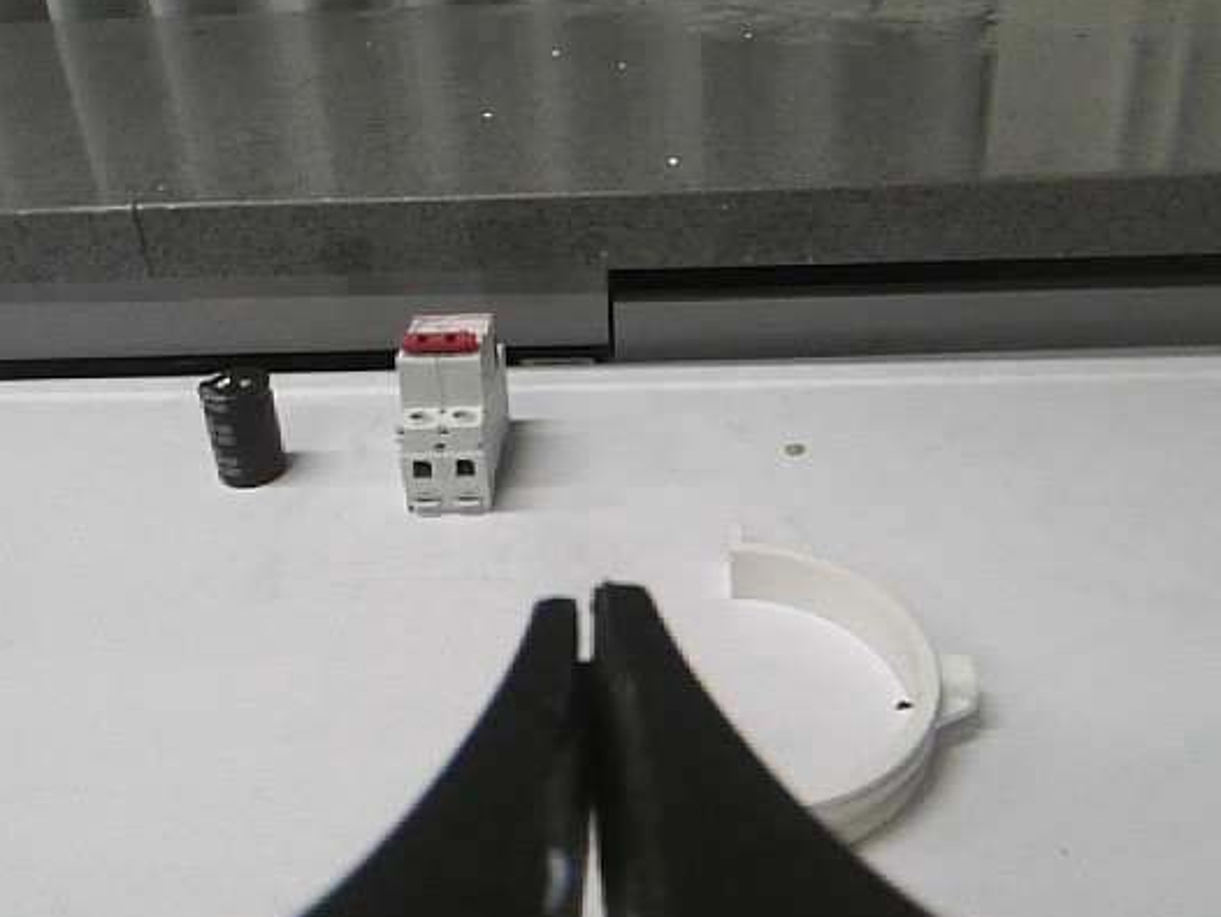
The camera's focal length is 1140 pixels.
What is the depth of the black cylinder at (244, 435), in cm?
49.9
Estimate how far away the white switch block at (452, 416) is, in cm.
47.9
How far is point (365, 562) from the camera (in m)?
0.450
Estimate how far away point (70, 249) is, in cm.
56.3
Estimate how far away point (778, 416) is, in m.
0.536
